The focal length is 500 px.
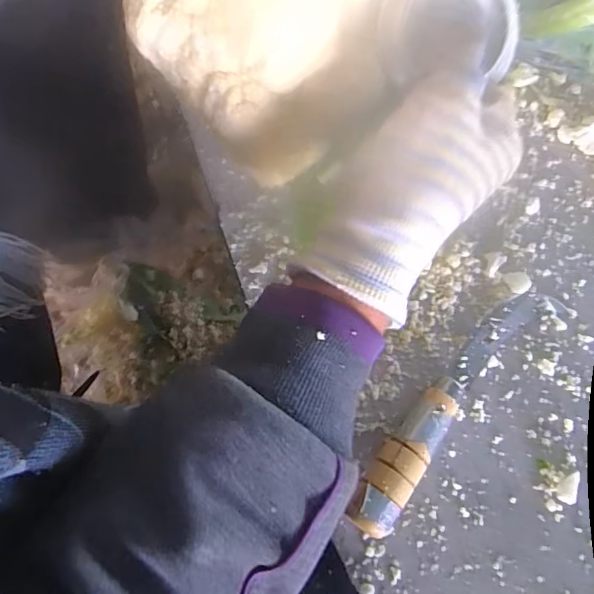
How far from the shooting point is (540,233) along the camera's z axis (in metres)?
0.324

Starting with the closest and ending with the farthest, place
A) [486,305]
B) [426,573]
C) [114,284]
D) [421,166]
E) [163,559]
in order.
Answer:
1. [163,559]
2. [421,166]
3. [426,573]
4. [486,305]
5. [114,284]

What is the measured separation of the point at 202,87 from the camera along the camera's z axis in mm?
245

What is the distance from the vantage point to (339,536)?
28.0 cm

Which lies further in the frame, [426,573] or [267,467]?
[426,573]

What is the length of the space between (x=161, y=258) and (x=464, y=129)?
18.23 inches

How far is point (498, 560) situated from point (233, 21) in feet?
1.004

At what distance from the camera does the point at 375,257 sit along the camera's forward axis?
0.637 ft

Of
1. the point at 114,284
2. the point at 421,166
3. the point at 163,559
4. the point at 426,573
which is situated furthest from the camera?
the point at 114,284

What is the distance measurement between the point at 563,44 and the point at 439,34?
6.55 inches

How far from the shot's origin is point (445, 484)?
28.6 centimetres

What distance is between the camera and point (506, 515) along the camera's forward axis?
28.1 centimetres

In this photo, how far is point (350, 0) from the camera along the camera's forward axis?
0.216 meters

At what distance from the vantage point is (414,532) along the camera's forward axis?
27.9 centimetres

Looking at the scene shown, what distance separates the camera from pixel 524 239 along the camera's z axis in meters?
0.323

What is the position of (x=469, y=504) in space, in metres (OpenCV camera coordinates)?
(0.098, 0.118, 0.283)

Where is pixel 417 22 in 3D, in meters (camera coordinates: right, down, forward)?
(0.051, -0.118, 0.213)

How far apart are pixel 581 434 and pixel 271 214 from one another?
232 mm

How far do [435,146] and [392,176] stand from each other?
0.064 ft

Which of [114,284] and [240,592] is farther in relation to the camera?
[114,284]

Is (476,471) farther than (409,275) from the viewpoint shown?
Yes

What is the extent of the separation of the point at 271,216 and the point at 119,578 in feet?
0.739

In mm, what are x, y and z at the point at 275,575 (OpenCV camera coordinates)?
(-8, 101, 180)
